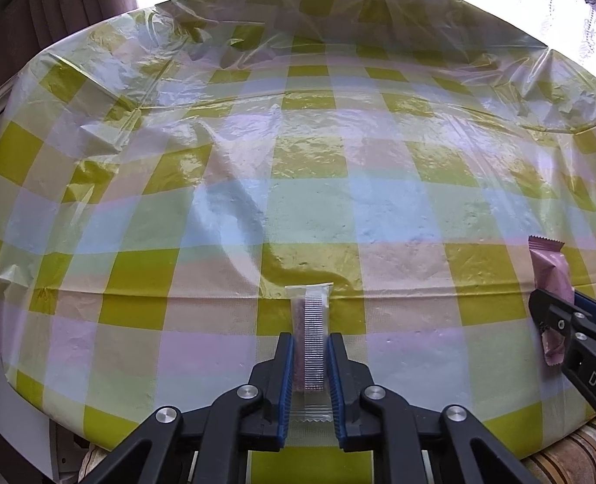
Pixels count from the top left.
the spot at pixel [390, 272] camera depth (cm): 14.5
the spot at pixel [78, 278] to the spot at pixel [437, 321] dist (cm): 24.9
the spot at pixel [89, 337] depth estimate (cm): 13.0
the spot at pixel [78, 278] range from camera (cm): 15.5
the spot at pixel [361, 387] depth from viewpoint (cm): 7.6
closest between the spot at pixel [437, 321] and the spot at pixel [155, 449]: spot at pixel [155, 449]
